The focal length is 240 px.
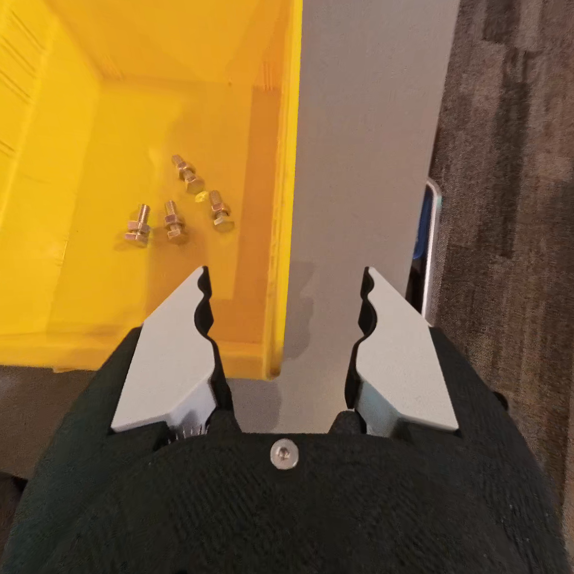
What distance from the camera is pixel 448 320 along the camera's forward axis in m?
0.875

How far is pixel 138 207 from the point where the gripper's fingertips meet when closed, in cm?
16.7

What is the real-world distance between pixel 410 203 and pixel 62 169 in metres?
0.319

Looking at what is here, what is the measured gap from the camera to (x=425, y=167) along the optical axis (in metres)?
0.243

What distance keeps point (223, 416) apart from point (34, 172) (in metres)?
0.256

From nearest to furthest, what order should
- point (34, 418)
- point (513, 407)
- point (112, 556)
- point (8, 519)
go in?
point (112, 556)
point (34, 418)
point (8, 519)
point (513, 407)

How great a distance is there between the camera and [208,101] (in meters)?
0.247

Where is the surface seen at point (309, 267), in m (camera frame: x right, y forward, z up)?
(0.021, 0.222, 0.018)

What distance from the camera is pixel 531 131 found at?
40.22 inches

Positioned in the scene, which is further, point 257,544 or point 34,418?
point 34,418

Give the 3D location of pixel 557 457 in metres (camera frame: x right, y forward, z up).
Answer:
(0.901, 0.803, -0.569)

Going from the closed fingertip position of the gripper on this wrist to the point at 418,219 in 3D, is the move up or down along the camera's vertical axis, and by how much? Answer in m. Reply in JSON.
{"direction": "up", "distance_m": 0.052}

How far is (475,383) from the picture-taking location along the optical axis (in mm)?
68

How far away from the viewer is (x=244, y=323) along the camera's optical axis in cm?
21.0

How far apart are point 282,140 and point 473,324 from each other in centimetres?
101.4

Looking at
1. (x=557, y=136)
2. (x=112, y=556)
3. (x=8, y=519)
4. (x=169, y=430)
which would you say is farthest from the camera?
(x=557, y=136)

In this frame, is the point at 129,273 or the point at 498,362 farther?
the point at 498,362

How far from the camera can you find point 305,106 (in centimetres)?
25.2

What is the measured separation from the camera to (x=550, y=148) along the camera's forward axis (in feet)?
3.313

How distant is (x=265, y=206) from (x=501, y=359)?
1.057m

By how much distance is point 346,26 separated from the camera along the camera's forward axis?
10.68 inches

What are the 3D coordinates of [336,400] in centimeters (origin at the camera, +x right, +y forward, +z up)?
(4.1, 20.3, -9.6)

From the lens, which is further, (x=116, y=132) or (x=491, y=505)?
(x=116, y=132)

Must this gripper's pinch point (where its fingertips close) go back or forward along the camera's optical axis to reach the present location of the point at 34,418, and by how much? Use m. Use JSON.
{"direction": "forward", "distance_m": 0.042}

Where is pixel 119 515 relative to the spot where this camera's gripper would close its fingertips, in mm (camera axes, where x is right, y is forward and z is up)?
(-29, -111, -54)

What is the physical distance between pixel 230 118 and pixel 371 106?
0.147m

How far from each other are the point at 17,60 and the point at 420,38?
37.7 cm
